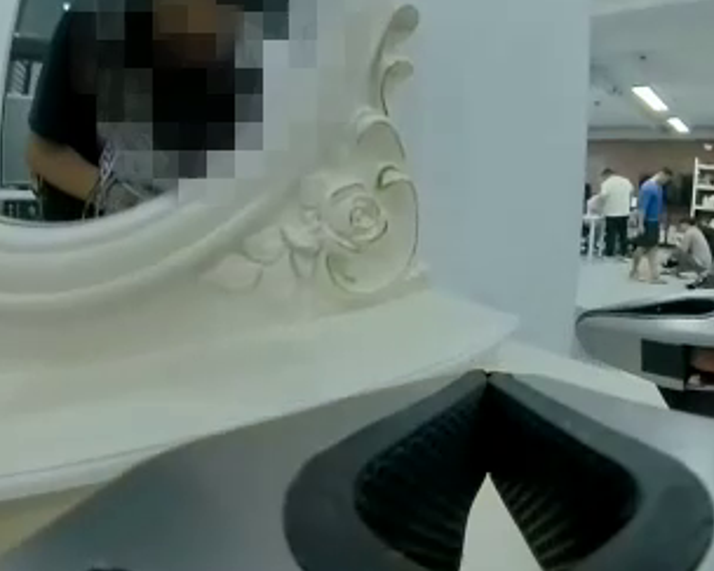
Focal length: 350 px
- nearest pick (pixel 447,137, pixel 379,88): pixel 379,88
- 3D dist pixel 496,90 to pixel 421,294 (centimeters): 31.3
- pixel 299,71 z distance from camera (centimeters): 27.3
